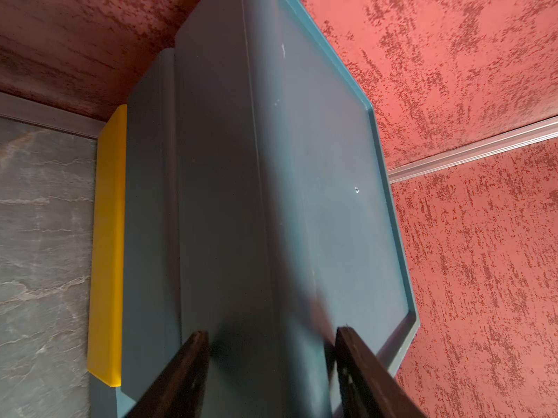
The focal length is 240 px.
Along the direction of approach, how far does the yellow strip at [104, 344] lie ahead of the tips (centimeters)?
The yellow strip at [104, 344] is 4.7cm ahead.
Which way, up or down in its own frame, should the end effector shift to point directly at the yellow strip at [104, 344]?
Go down.
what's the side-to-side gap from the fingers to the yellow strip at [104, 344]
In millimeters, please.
That's 122mm left.
